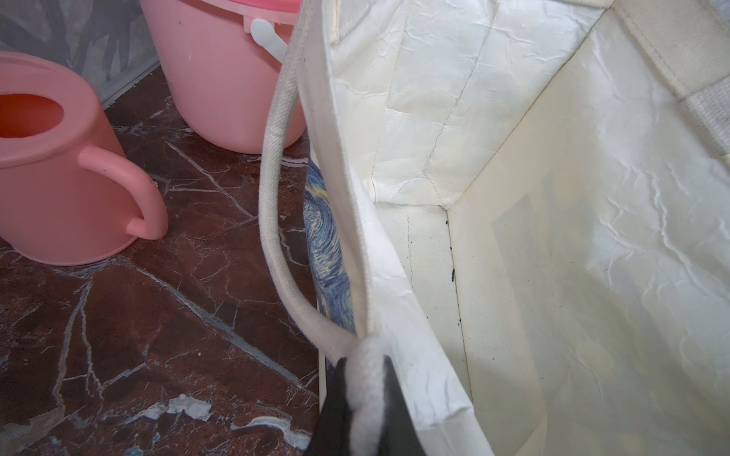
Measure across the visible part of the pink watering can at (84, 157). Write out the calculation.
True span ≈ 14.0 cm
Opposite edges: (84, 79), (84, 263)
Apparent span = 263 - 79 = 184 px
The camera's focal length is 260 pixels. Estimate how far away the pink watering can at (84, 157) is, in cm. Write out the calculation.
Distance from the camera = focal length · true span / apparent span = 260 · 14.0 / 184 = 19.8 cm
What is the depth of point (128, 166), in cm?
17.5
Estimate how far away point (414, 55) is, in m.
0.19
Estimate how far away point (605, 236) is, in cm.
17.8
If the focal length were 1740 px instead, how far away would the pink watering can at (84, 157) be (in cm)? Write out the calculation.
Distance from the camera = focal length · true span / apparent span = 1740 · 14.0 / 184 = 132.4 cm
